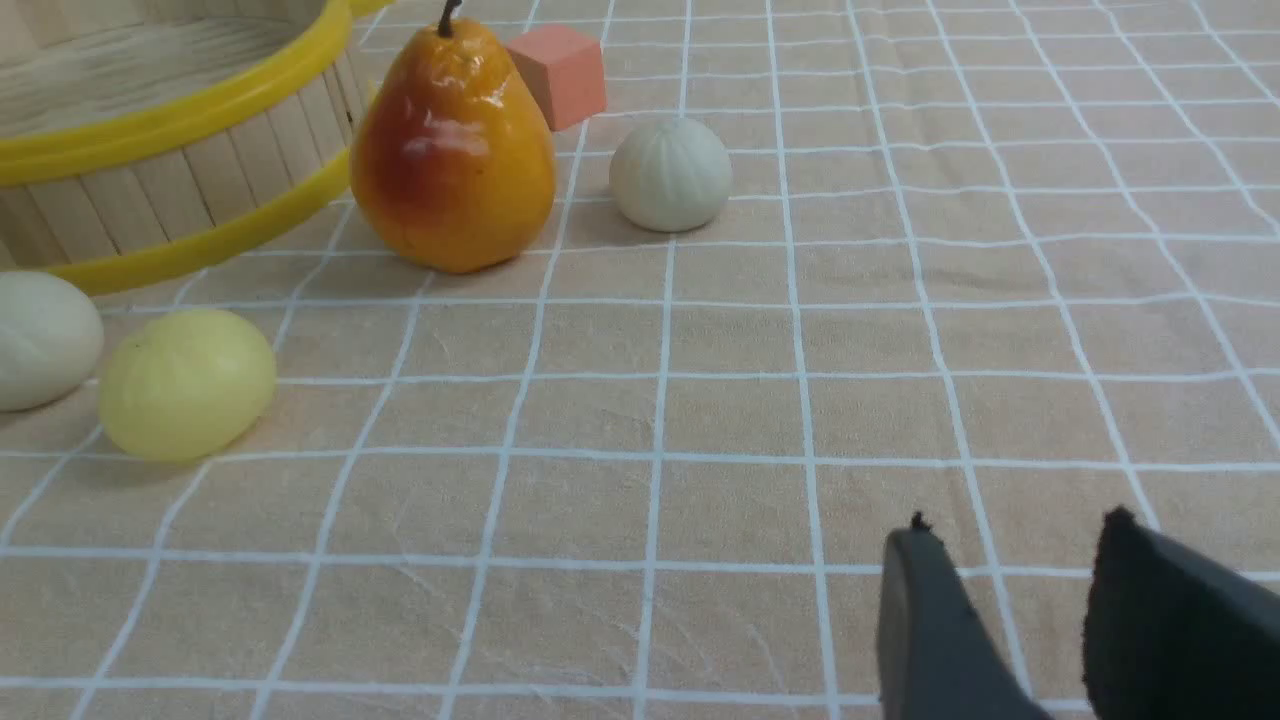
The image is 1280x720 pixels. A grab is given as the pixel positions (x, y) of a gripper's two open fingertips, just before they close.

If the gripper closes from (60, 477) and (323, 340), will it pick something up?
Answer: Yes

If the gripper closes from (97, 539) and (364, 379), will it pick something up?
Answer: No

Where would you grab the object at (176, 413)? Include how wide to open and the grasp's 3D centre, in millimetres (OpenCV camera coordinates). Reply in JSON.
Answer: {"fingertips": [[98, 462], [293, 354]], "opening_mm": 67, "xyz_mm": [-150, 9, 300]}

